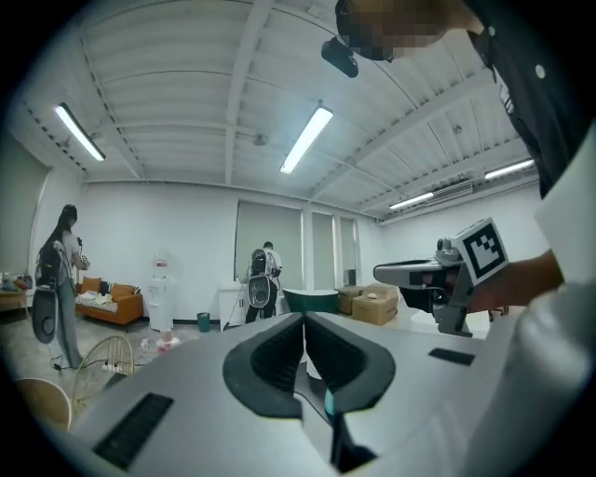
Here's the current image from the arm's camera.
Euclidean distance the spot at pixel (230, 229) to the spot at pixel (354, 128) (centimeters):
272.8
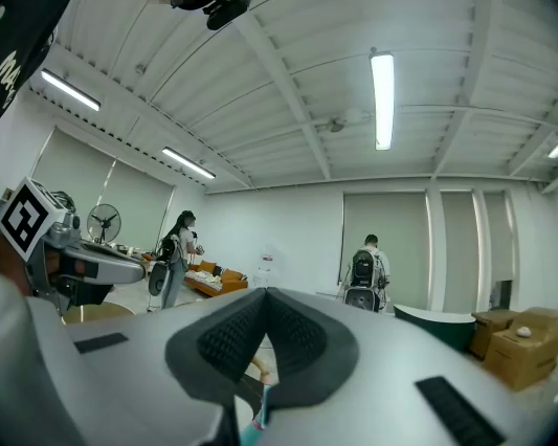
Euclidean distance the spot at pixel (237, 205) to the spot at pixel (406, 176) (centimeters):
372.9
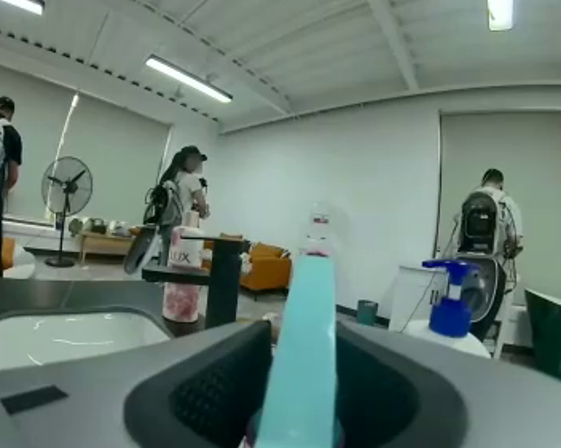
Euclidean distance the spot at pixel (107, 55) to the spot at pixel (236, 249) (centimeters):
393.5
